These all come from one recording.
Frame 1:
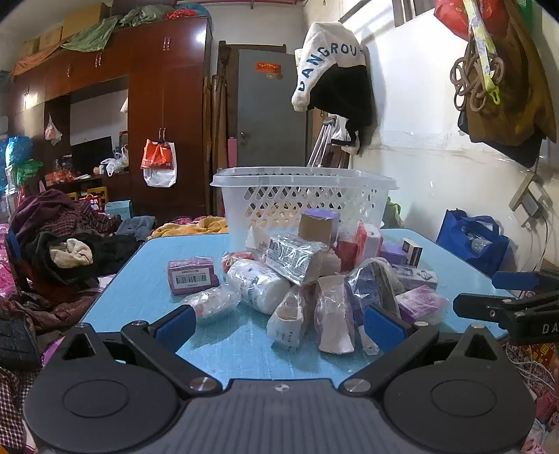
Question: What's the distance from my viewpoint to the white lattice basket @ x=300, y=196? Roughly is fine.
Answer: Around 14 inches.

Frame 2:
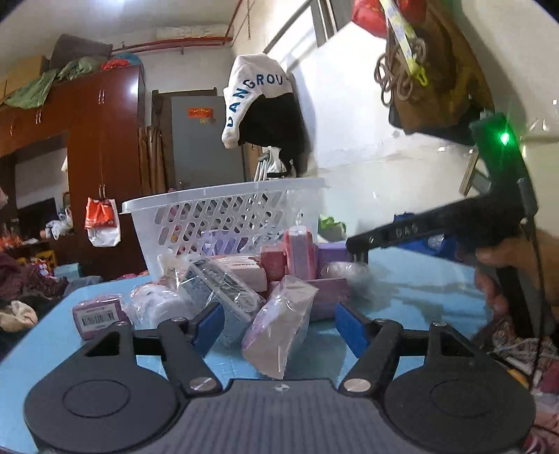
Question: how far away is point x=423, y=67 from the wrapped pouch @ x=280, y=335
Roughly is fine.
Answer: Around 22 inches.

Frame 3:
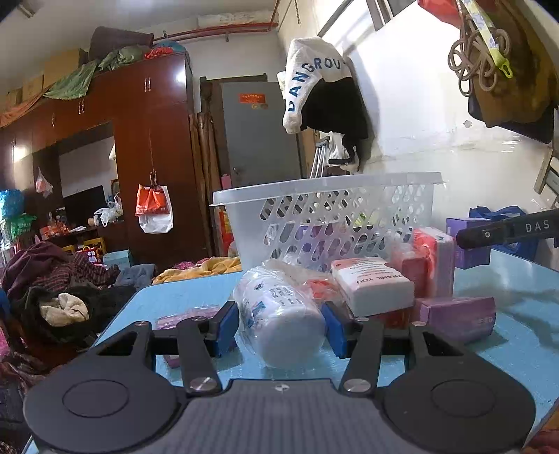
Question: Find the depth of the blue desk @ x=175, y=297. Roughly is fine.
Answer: Around 13 inches.

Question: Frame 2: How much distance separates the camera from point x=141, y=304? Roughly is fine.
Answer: Around 8 inches.

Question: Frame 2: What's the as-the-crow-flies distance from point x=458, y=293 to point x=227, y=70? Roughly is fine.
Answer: Around 134 inches.

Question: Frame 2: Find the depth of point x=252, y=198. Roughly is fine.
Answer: Around 13 inches.

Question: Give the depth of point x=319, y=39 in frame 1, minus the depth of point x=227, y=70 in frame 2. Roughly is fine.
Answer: -62 inches.

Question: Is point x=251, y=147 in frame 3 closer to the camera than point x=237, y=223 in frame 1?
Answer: No.

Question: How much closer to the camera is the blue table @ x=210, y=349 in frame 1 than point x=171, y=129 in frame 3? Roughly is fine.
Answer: 74 inches.

